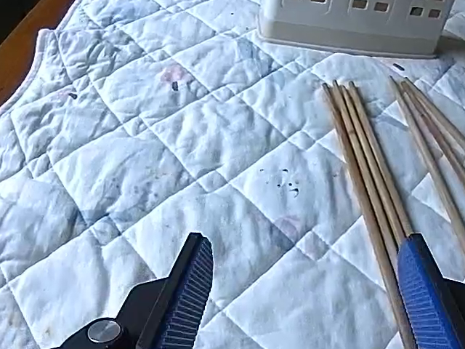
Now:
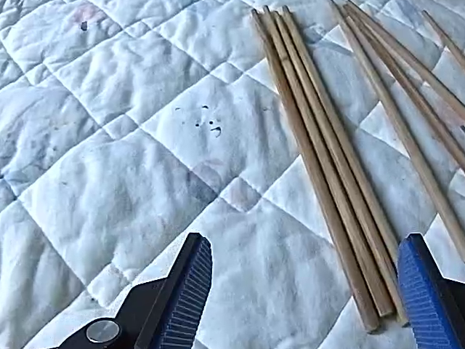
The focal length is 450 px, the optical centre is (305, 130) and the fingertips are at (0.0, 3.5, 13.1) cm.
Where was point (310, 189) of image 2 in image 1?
[368, 243]
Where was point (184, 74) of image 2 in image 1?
[266, 139]
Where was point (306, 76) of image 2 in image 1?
[369, 148]
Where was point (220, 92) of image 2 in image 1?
[297, 158]
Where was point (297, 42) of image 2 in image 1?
[362, 116]
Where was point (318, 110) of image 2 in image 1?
[378, 177]
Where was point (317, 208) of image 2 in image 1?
[374, 260]
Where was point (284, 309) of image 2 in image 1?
[345, 339]
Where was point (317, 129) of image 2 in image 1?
[376, 193]
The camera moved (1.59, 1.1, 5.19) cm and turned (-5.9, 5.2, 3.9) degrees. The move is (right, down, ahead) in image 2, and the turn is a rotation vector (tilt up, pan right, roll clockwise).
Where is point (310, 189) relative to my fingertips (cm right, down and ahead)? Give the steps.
Same point in image 1: (368, 243)
Lens distortion: too large to triangulate
Depth ≈ 22.7 cm
Right of the camera = (x - centre x) · depth / focal length = (310 - 305) · 22.7 / 450 = 0.3 cm
Down from the camera = (y - centre y) · depth / focal length = (189 - 130) · 22.7 / 450 = 3.0 cm
From the fingertips = (right, down, depth) - fingertips = (0.3, 3.0, 22.7) - (0.0, 3.5, 13.1) = (0.3, -0.5, 9.6) cm
Is that point where the fingertips would close? no
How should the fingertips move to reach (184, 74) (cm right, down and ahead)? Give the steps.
Same point in image 1: (266, 139)
Lens distortion: too large to triangulate
Depth ≈ 26.7 cm
Right of the camera ≈ -7.4 cm
Down from the camera ≈ -3.4 cm
From the fingertips = (right, down, depth) - fingertips = (-7.4, -3.4, 26.7) - (0.0, 3.5, 13.1) = (-7.4, -6.9, 13.6) cm
Is that point where the fingertips would close? no
